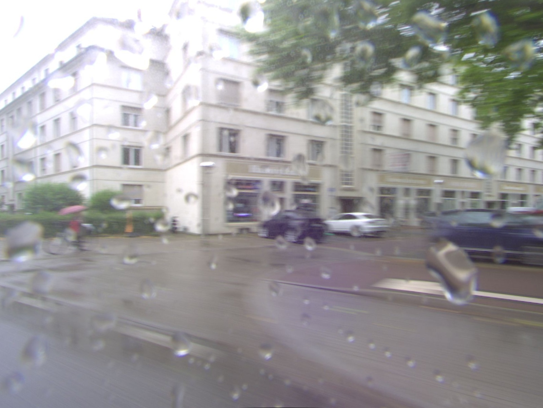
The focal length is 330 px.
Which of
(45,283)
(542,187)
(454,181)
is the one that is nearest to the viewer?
(45,283)

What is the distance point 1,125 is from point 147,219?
1465 inches

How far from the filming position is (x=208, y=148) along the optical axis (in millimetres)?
20852

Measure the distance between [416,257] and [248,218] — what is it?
13.2 meters

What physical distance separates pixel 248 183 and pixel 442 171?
1972 centimetres

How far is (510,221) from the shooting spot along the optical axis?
8.58m

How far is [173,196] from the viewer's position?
86.2 feet

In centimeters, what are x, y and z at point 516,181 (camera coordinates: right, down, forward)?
(3042, -271, 4066)

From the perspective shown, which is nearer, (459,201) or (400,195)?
(400,195)

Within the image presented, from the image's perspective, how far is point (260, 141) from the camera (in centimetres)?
2271

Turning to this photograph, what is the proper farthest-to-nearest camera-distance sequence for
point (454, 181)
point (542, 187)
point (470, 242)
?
point (542, 187)
point (454, 181)
point (470, 242)

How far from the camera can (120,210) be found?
20.7 m

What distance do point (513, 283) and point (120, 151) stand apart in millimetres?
26802

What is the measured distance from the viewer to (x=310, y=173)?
24.7 m

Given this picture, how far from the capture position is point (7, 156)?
41.1 meters

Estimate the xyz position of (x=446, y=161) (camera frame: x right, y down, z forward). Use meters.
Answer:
(17.75, -4.09, 33.35)

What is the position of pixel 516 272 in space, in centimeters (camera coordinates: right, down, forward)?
(555, 148, 738)

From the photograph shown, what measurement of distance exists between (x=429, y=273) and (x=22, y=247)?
50.8 feet

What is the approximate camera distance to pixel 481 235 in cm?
902

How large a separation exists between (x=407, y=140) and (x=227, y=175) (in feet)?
59.4

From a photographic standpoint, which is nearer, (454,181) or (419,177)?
(419,177)

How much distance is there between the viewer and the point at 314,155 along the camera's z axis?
25226mm
